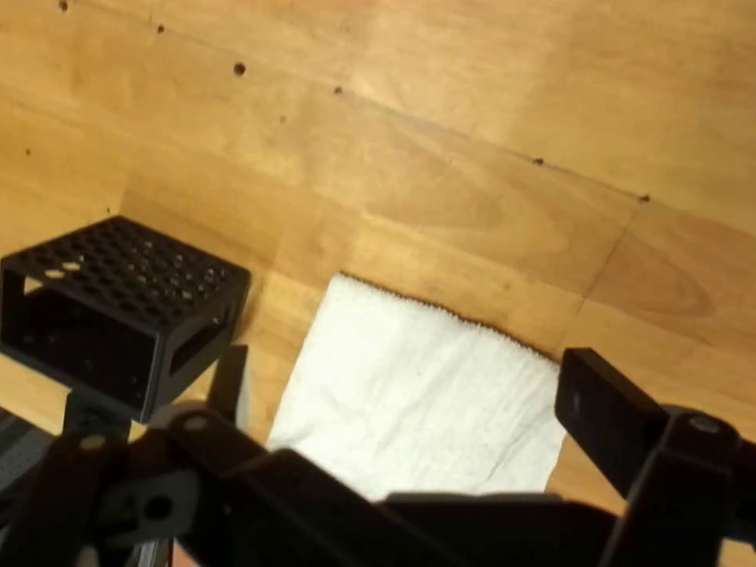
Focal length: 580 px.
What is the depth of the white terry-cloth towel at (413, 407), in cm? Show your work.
Actual size ≈ 22.1 cm
Edges: (296, 360), (555, 464)
Apparent size = √((555 − 296)² + (464 − 360)²) = 279 px
Distance = focal length × actual size / apparent size = 580 × 22.1 / 279 = 45.9 cm
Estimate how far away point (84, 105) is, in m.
0.485
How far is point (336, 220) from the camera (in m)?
0.447
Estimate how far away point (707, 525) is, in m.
0.081
